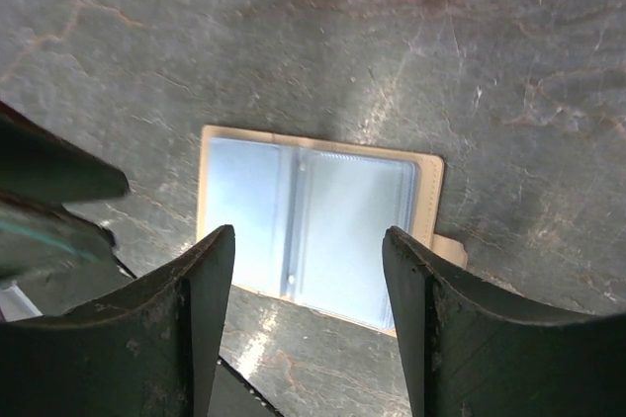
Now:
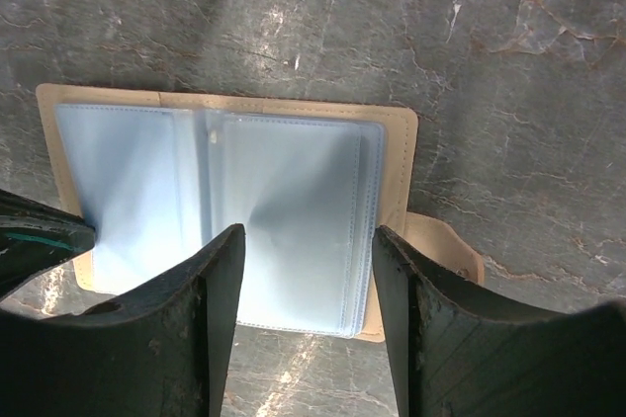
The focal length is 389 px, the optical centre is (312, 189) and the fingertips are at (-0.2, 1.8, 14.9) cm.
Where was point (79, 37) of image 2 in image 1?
[232, 105]
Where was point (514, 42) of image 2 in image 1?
[523, 117]
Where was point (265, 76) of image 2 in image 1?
[345, 134]
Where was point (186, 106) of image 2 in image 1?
[287, 144]
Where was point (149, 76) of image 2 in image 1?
[270, 129]
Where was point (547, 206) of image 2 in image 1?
[557, 244]
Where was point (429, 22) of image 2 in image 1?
[459, 102]
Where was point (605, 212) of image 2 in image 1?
[610, 254]
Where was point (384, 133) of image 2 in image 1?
[415, 170]
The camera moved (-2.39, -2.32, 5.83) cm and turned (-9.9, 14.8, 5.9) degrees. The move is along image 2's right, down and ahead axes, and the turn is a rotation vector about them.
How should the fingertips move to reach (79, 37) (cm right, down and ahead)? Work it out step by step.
In image 1: (232, 105)
Lens distortion: small, but the point shifts too little to triangulate reliably
Estimated depth ≈ 15.9 cm
Right of the camera ≈ -9.7 cm
Down from the camera ≈ -6.3 cm
From the fingertips = (right, down, depth) − fingertips = (-9.7, -6.3, 15.9) − (-0.2, 1.8, 14.9) = (-9.5, -8.1, 1.0) cm
Between the fingers? no
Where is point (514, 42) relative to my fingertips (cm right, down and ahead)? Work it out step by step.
In image 1: (523, 117)
Lens distortion: small
With the camera's turn undone = (523, 117) rotated by (9.9, -14.8, -5.9) degrees = (402, 39)
Parallax in x = 402 − 514 = -112 px
Pixels from centre = 402 − 312 = 90 px
Depth = (focal length × move right − pixels from centre × move ahead) / parallax = (389 × (-2.39) − 90 × 5.83) / (-112) = (-929.71 − 524.7) / (-112) = -1454.41 / (-112) = 13.0 cm
Right of the camera = (x − centre x) × depth / focal length = (514 − 312) × 13.0 / 389 = 6.8 cm
Down from the camera = (y − centre y) × depth / focal length = (42 − 189) × 13.0 / 389 = -4.9 cm
From the fingertips = (right, down, depth) − fingertips = (6.8, -4.9, 13.0) − (-0.2, 1.8, 14.9) = (7.0, -6.7, -1.9) cm
Between the fingers? no
